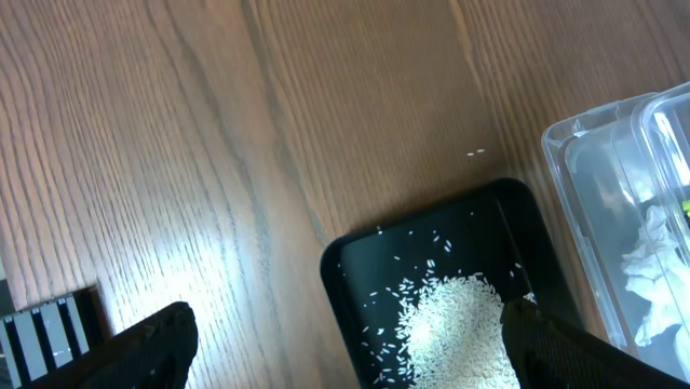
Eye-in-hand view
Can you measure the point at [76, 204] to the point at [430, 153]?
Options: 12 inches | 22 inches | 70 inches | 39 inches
12 inches
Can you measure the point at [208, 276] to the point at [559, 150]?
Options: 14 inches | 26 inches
14 inches
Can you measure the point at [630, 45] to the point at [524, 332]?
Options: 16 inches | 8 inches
16 inches
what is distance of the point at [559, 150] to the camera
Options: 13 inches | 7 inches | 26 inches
13 inches
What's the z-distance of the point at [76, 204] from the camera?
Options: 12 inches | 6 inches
12 inches
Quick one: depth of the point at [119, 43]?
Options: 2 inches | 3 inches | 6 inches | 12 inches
12 inches
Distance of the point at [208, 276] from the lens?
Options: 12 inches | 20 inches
12 inches
